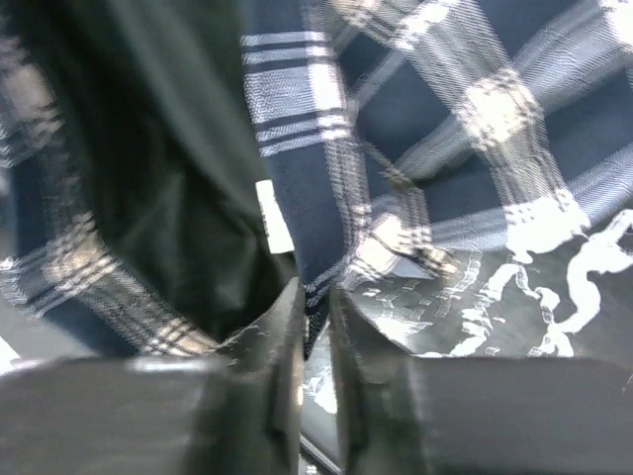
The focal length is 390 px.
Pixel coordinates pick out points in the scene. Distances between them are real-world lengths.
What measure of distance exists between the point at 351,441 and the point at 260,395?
26 millimetres

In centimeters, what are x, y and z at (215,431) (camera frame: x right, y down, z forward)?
(-1.0, 1.9, 3.8)

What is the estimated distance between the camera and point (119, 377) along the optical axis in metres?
0.033

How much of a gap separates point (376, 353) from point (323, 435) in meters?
0.239

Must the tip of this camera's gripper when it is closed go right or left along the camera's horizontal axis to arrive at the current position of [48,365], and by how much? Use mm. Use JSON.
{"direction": "left", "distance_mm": 23}

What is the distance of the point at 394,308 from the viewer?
0.274 meters

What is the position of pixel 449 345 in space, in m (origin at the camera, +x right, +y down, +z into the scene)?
(0.088, 0.071, 0.265)

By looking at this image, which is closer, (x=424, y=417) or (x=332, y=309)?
(x=424, y=417)

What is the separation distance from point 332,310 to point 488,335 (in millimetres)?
183

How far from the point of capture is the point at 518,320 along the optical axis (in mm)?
254

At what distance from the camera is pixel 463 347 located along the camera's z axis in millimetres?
262

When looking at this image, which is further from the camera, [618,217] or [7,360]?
[7,360]

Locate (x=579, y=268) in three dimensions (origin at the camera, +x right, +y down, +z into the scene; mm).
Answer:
(165, 17, 245)

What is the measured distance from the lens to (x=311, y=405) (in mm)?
290

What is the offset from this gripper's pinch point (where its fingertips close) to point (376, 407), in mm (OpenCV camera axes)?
(9, 1, -102)

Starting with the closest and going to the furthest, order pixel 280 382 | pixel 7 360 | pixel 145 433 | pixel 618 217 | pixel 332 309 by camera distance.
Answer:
1. pixel 145 433
2. pixel 280 382
3. pixel 332 309
4. pixel 618 217
5. pixel 7 360

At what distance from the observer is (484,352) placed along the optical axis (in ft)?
0.849

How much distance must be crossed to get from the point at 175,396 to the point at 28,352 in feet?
1.375

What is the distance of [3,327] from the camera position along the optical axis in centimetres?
35.9

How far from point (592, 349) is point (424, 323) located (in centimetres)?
10.4

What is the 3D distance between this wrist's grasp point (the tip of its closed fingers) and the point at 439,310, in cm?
14.6

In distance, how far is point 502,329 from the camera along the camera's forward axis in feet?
0.840

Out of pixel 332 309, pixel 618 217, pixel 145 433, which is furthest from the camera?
pixel 618 217

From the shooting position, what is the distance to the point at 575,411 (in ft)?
0.103

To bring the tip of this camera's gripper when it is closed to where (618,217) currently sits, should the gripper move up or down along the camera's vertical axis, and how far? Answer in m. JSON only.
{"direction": "up", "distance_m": 0.035}

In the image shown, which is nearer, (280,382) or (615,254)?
(280,382)

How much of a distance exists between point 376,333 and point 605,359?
0.745 feet
